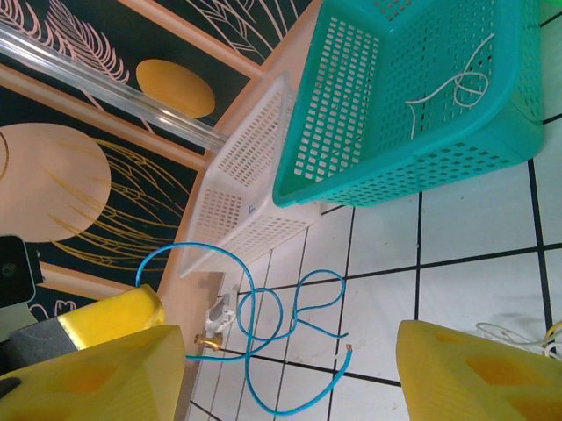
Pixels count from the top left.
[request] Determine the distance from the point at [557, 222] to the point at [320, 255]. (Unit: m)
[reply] 0.27m
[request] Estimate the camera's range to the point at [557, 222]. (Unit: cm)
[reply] 23cm
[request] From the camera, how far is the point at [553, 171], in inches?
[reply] 10in
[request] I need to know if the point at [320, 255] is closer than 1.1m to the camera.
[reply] Yes
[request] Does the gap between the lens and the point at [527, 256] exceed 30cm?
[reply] No
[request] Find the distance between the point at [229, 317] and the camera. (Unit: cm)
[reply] 62cm
